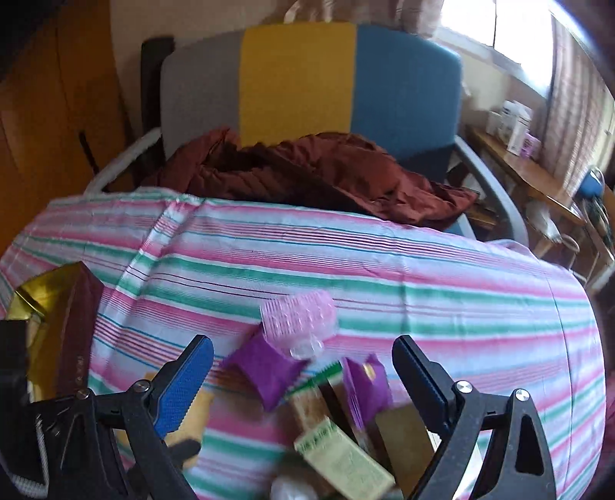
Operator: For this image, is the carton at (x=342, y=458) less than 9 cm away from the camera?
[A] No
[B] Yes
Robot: [A]
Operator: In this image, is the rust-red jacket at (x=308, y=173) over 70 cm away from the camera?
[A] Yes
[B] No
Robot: [B]
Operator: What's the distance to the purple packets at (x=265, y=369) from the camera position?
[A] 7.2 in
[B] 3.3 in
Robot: [A]
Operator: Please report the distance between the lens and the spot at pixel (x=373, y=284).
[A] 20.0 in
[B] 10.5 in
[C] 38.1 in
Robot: [B]
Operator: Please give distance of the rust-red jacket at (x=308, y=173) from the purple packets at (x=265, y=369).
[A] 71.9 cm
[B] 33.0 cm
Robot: [B]
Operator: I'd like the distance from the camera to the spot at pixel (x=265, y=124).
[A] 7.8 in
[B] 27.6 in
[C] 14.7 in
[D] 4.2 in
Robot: [B]
